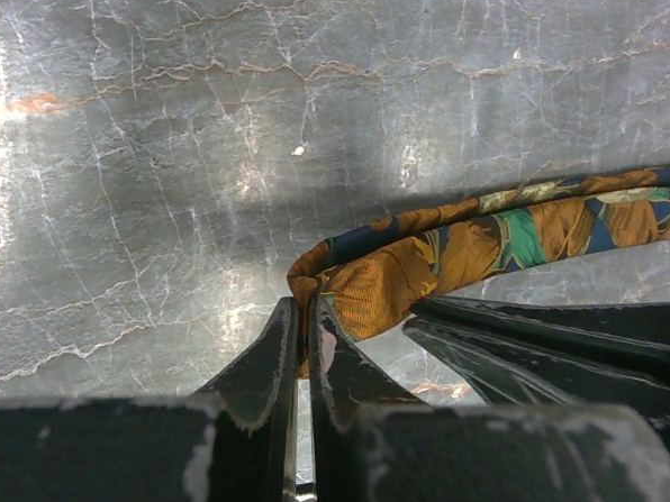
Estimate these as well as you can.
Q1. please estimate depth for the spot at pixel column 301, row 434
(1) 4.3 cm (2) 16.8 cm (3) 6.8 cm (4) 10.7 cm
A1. (4) 10.7 cm

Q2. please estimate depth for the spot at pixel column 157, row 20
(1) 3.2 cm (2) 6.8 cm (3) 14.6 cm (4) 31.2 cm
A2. (3) 14.6 cm

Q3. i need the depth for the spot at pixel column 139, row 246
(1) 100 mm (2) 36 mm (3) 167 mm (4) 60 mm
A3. (3) 167 mm

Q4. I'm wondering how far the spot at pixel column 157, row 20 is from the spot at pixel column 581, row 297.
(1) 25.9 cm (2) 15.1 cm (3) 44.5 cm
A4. (1) 25.9 cm

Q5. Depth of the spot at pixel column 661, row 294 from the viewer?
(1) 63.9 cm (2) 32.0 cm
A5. (2) 32.0 cm

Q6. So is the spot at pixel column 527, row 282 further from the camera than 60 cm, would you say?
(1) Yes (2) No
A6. (2) No

